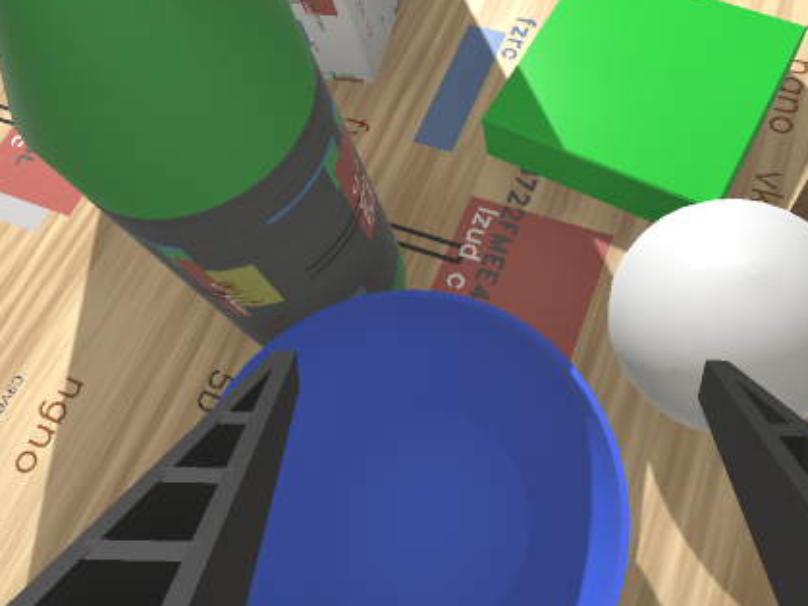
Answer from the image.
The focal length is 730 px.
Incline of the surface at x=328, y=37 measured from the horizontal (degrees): 90°
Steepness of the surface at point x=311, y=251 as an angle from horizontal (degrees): 90°
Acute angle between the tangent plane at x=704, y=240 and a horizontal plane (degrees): 24°
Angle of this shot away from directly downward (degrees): 25°
